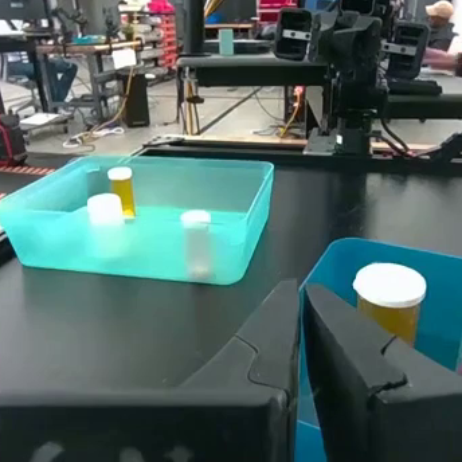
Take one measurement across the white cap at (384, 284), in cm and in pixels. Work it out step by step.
True span ~ 4.4 cm
Endpoints: (355, 279), (424, 291)
Span in the image = sqrt((424 - 355)**2 + (291 - 279)**2) = 70 px
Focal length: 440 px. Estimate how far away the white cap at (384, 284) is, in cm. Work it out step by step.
Depth = focal length * true span / span in the image = 440 * 4.4 / 70 = 27.7 cm
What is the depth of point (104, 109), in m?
3.583
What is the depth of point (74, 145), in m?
3.139
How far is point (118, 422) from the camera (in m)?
0.035
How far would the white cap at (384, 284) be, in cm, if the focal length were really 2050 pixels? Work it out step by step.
Depth = focal length * true span / span in the image = 2050 * 4.4 / 70 = 128.9 cm
